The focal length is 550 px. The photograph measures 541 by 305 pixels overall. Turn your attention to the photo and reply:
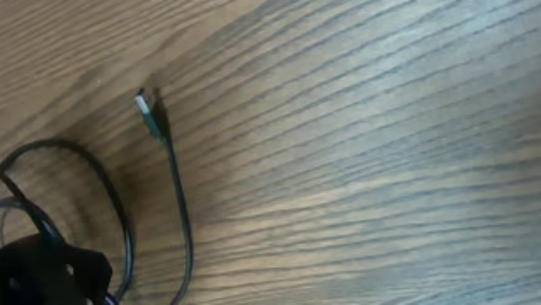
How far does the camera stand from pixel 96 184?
392mm

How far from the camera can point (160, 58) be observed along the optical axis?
0.352 meters

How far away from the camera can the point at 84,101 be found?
0.382 meters

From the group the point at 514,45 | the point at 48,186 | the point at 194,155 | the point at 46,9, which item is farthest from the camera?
the point at 48,186

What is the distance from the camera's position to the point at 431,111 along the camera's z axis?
0.960 ft

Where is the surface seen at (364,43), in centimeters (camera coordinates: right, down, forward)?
(5.2, -6.0, 29.9)

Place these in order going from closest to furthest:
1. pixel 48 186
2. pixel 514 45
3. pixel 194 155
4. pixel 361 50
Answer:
pixel 514 45 < pixel 361 50 < pixel 194 155 < pixel 48 186

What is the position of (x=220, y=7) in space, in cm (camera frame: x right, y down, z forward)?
(-2.9, -8.6, 32.9)

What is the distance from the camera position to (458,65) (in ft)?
0.927

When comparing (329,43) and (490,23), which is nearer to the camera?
(490,23)

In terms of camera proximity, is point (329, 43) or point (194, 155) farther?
point (194, 155)

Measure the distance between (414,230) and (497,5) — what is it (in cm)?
12.8

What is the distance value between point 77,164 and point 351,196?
0.198 m

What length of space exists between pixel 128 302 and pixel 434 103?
25.6 cm

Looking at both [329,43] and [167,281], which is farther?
[167,281]

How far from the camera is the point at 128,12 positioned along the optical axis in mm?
355

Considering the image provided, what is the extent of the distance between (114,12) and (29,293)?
18.3 cm

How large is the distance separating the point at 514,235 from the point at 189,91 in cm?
20.8

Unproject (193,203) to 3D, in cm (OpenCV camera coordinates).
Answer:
(-5.0, 3.3, 36.4)

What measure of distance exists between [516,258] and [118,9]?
0.281 m

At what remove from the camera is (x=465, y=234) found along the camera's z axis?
0.298 m

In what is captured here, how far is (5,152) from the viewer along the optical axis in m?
0.420

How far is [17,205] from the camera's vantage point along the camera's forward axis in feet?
1.386
